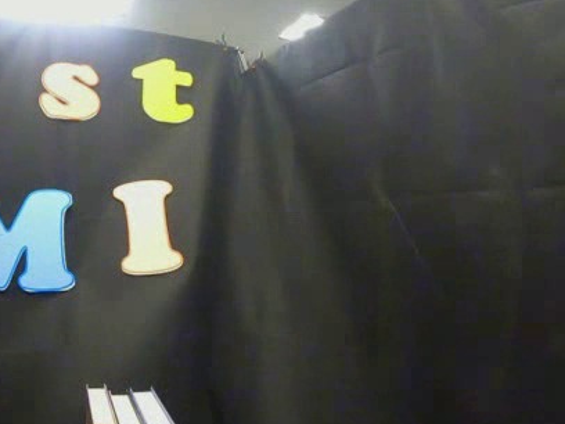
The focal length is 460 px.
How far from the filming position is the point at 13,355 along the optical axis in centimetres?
32.8

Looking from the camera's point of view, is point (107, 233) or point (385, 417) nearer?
point (385, 417)

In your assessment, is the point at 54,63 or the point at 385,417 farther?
the point at 54,63

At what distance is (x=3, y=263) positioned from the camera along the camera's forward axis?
13.75 inches

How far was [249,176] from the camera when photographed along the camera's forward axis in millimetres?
473

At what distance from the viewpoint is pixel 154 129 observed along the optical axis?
0.480m

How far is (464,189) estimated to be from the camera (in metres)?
0.290

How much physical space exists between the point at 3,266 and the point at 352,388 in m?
0.335

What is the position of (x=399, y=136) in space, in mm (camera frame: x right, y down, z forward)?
(96, -69, 344)

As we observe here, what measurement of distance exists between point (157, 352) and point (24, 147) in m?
0.277

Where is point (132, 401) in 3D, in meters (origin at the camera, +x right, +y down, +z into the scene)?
(-0.073, 0.110, 0.199)

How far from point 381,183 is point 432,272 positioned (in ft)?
0.296

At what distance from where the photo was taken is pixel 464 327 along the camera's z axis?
27.1 centimetres

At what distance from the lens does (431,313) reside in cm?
29.4

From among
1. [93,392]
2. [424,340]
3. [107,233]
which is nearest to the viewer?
[93,392]

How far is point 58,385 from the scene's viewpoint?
342mm

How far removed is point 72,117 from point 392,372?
0.414 meters

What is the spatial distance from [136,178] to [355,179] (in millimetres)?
225

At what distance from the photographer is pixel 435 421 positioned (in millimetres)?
265

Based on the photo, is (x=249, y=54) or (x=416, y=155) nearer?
(x=416, y=155)

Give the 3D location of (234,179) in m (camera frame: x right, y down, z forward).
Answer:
(-0.050, -0.040, 0.482)

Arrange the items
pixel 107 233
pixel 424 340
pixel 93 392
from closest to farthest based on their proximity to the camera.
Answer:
pixel 93 392 < pixel 424 340 < pixel 107 233

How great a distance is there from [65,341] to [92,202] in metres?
0.161
